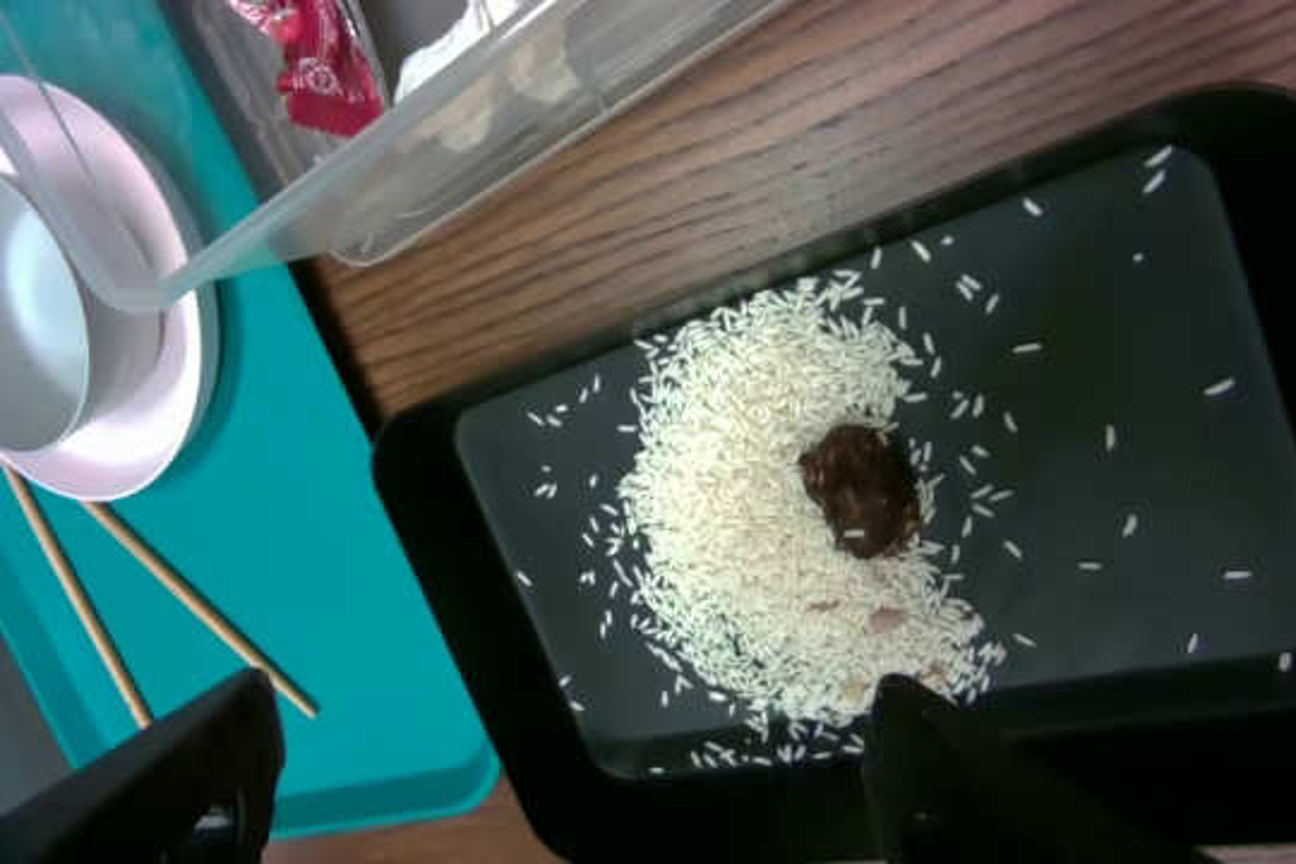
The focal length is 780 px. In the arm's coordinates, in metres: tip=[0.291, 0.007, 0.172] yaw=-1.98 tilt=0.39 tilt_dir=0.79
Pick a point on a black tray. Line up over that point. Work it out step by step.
Black tray: pixel (1148, 718)
Going straight down, the gripper lands at: (766, 392)
Error right in the image ≈ 0.121 m
Error up in the image ≈ -0.091 m
Image right, in the arm's axes = (cos(yaw), sin(yaw)) = (cos(-1.98), sin(-1.98)) = (-0.398, -0.917)
Image up, in the arm's axes = (-sin(yaw), cos(yaw)) = (0.917, -0.398)
Move = error right × image right + error up × image up = 0.121 × (-0.398, -0.917) + (-0.091) × (0.917, -0.398) = (-0.132, -0.075) m
New position = tip + move = (0.291, 0.007) + (-0.132, -0.075) = (0.159, -0.068) m
Length of the move = √((-0.132)² + (-0.075)²) = 0.152 m
Lined up to begin with (within 0.02 m)? 0.152 ≥ 0.02, so no
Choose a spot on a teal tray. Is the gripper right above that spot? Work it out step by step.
Teal tray: pixel (258, 517)
Going straight down, the gripper lands at: (766, 392)
Error right in the image ≈ -0.223 m
Error up in the image ≈ -0.079 m
Image right, in the arm's axes = (cos(yaw), sin(yaw)) = (cos(-1.98), sin(-1.98)) = (-0.398, -0.917)
Image up, in the arm's axes = (-sin(yaw), cos(yaw)) = (0.917, -0.398)
Move = error right × image right + error up × image up = -0.223 × (-0.398, -0.917) + (-0.079) × (0.917, -0.398) = (0.016, 0.236) m
New position = tip + move = (0.291, 0.007) + (0.016, 0.236) = (0.307, 0.243) m
Length of the move = √(0.016² + 0.236²) = 0.237 m
Lined up (within 0.02 m)? 0.237 ≥ 0.02, so no
